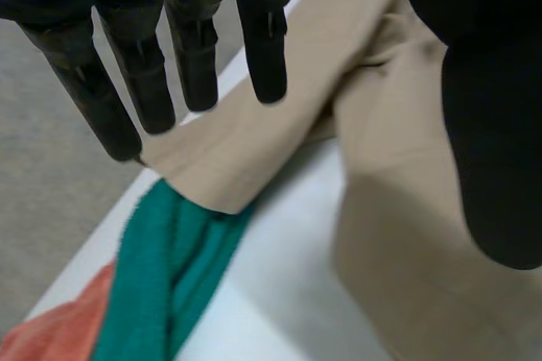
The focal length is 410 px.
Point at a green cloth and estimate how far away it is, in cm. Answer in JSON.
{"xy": [179, 244], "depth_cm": 33.2}
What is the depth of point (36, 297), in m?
0.664
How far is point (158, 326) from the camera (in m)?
0.300
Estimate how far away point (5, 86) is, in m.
0.553
